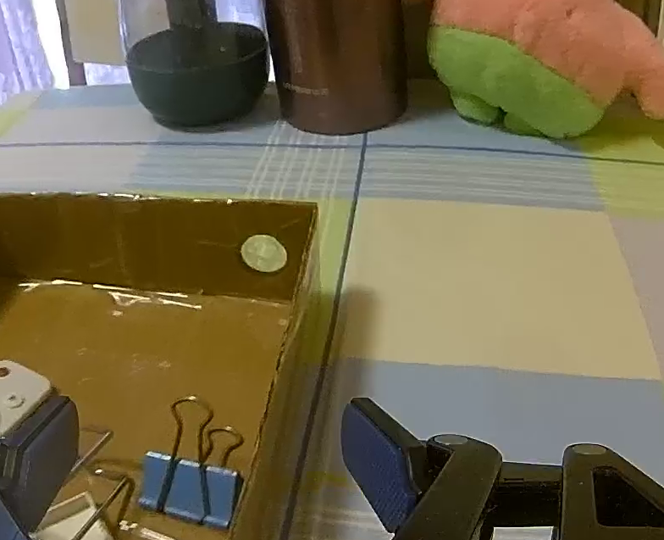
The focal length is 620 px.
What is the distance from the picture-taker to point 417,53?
1.689ft

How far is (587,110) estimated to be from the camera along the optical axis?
434 millimetres

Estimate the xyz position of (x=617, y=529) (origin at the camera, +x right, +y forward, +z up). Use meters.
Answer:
(0.037, 0.070, -0.032)

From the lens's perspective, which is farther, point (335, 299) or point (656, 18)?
point (656, 18)

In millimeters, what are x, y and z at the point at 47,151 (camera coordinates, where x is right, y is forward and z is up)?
(-244, 502, 104)

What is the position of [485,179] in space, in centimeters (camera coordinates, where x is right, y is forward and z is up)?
(10.8, 43.1, 6.2)

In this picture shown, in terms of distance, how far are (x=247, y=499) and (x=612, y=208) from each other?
0.320 m

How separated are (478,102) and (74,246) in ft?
1.052

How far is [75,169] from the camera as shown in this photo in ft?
1.558

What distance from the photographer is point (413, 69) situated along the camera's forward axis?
528 mm

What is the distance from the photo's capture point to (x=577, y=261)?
357mm

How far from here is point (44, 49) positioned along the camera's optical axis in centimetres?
141.4

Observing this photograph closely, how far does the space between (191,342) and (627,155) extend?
0.348 m

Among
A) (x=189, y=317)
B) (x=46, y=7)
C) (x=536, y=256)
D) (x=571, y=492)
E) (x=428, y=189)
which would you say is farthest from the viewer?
(x=46, y=7)

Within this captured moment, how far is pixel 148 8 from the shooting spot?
1.535 ft

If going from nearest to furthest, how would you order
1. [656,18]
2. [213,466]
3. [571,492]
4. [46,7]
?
[571,492]
[213,466]
[656,18]
[46,7]

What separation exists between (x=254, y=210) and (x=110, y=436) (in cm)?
13.1

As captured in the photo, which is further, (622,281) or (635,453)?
(622,281)

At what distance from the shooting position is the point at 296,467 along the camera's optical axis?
259mm

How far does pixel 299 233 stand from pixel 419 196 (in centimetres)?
12.8

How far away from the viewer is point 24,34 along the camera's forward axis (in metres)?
1.394

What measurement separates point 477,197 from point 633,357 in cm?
15.9

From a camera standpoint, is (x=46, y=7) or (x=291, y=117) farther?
(x=46, y=7)
